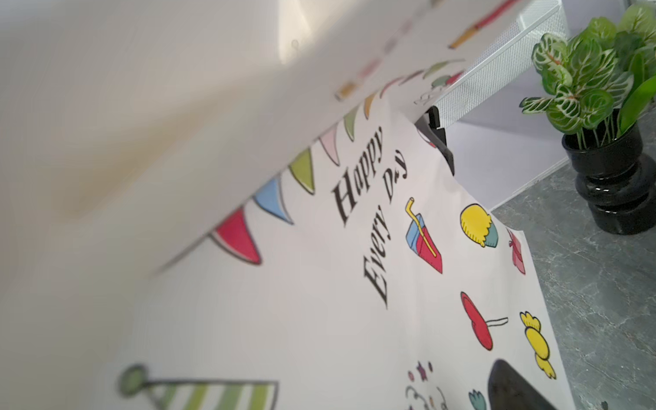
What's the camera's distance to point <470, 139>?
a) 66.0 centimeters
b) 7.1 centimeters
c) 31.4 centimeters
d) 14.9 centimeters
a
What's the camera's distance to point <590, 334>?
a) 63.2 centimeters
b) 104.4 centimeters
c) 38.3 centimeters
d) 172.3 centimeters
c
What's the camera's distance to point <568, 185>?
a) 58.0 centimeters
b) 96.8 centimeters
a
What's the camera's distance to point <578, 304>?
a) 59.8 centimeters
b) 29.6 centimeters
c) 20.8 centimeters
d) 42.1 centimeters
d
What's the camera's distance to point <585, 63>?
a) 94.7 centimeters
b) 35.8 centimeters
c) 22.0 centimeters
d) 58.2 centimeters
b
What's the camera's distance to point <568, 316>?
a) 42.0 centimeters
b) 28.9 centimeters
a
